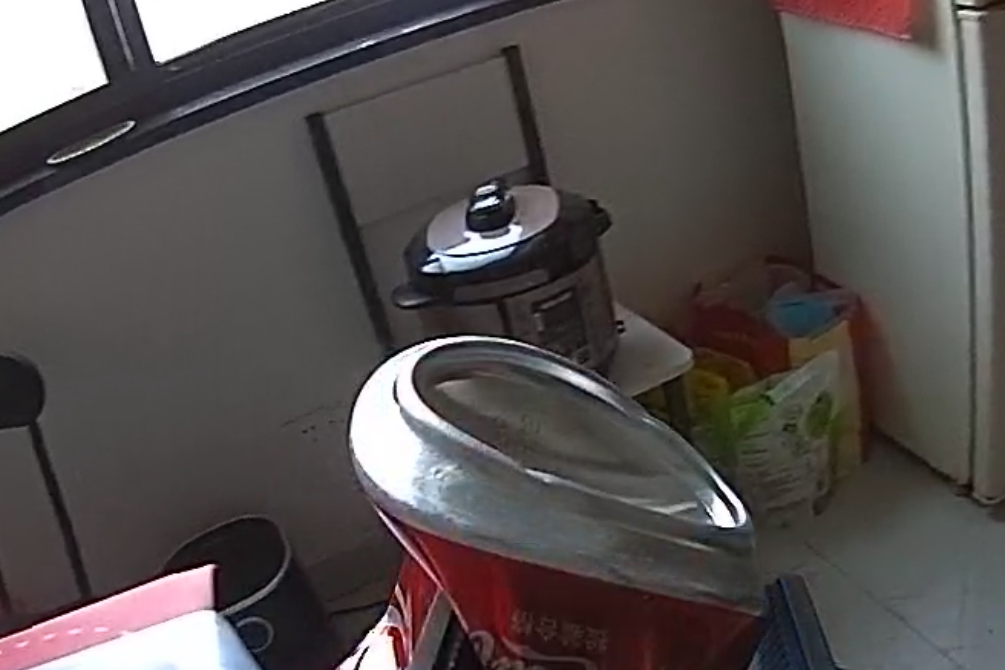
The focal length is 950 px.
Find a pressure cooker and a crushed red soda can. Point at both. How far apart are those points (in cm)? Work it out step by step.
Pressure cooker: pixel (513, 256), depth ≈ 119.6 cm
Crushed red soda can: pixel (590, 554), depth ≈ 9.5 cm
Offset across the image ≈ 19.6 cm
Depth offset = 119.6 - 9.5 = 110.1 cm
Straight-line distance = √(offset across the image² + depth offset²) = √(19.6² + 110.1²) = 111.8 cm
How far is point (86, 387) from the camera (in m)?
1.342
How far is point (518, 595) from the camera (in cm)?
9.3
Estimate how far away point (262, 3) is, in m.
1.419
